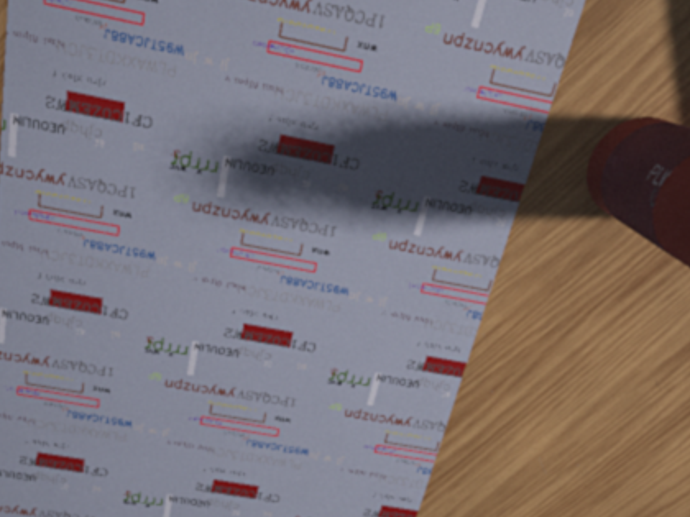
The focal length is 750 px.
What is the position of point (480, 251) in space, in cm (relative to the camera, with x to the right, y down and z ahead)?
(5.7, -0.2, 32.3)

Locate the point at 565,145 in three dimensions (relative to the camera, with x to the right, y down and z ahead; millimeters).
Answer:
(89, -45, 311)

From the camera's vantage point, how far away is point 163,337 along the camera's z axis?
0.323 m

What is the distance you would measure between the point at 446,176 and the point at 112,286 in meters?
0.148

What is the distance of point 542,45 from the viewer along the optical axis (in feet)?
0.975

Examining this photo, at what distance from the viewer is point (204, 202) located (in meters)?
0.306

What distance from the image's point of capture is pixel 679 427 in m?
0.360

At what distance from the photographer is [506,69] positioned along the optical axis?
0.299 metres

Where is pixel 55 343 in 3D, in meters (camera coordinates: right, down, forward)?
(-0.128, 0.038, 0.320)

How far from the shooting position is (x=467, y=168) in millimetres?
310

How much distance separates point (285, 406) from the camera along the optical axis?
340 mm

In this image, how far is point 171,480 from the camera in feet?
1.141

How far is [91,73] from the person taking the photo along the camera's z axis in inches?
11.25
